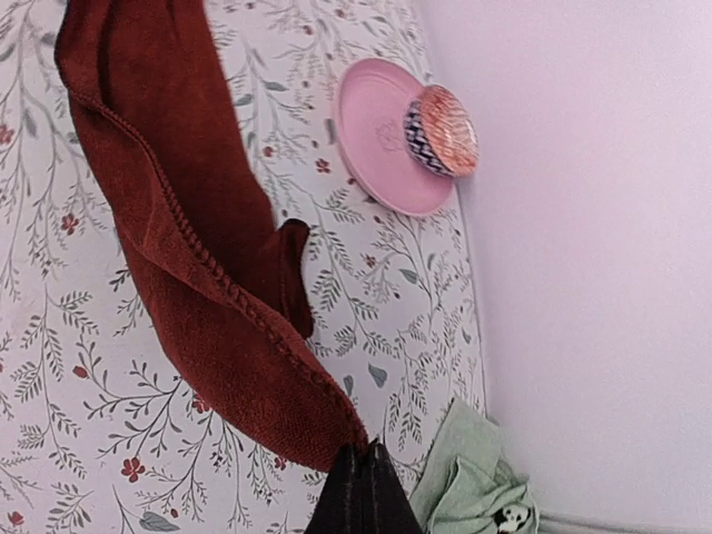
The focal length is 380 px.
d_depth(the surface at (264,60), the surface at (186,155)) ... 6.5 cm.
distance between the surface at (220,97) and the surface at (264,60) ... 7.6 cm.
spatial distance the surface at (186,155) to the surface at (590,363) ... 50.0 cm.
